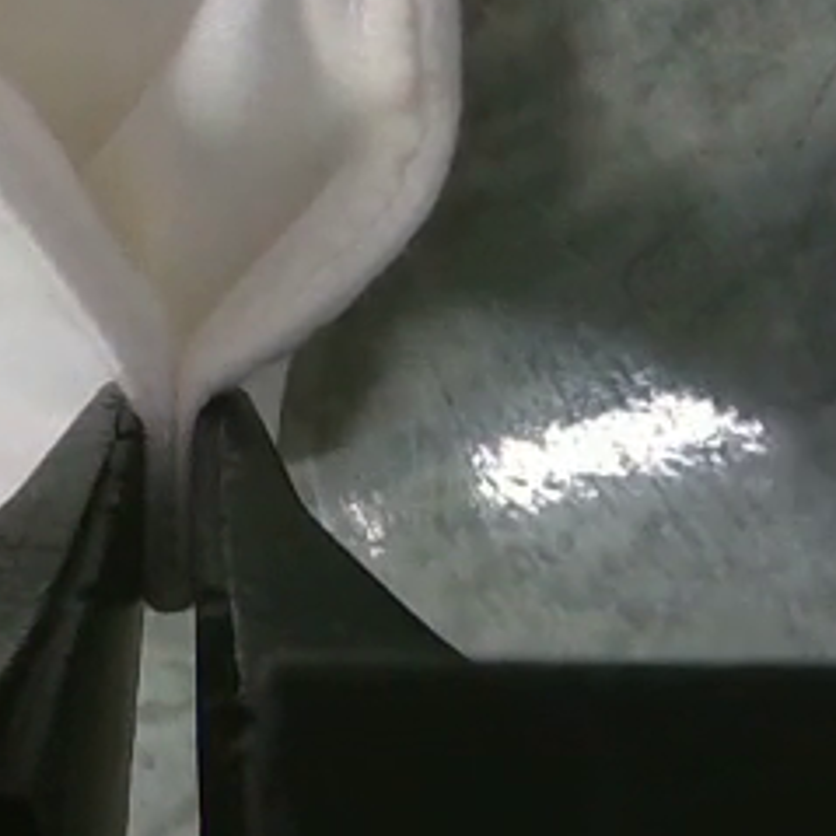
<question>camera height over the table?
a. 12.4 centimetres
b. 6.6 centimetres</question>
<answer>a</answer>
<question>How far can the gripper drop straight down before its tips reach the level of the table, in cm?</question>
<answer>2.8 centimetres</answer>
